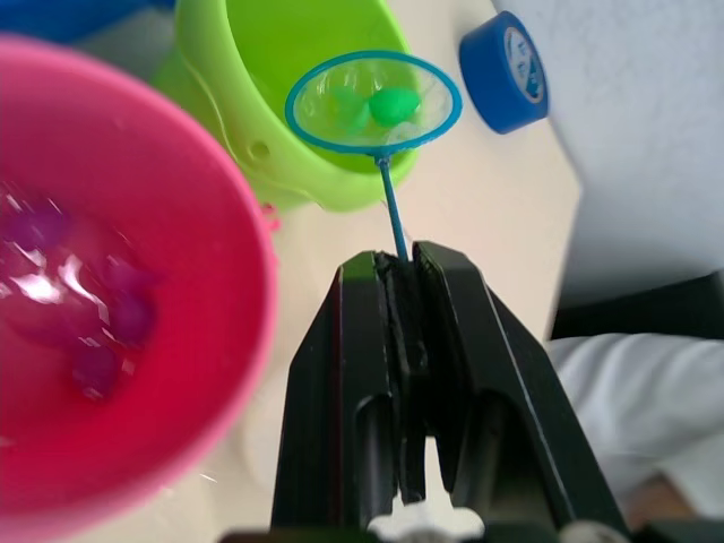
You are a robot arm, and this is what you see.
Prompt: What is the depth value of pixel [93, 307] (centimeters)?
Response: Around 16.9 centimeters

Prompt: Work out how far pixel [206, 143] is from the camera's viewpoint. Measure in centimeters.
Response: Around 14.0 centimeters

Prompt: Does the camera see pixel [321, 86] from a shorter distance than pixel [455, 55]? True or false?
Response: True

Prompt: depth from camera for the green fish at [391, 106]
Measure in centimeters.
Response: Around 18.2 centimeters

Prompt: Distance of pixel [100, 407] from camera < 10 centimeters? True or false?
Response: False

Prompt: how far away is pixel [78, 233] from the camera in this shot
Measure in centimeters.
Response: Around 16.8 centimeters

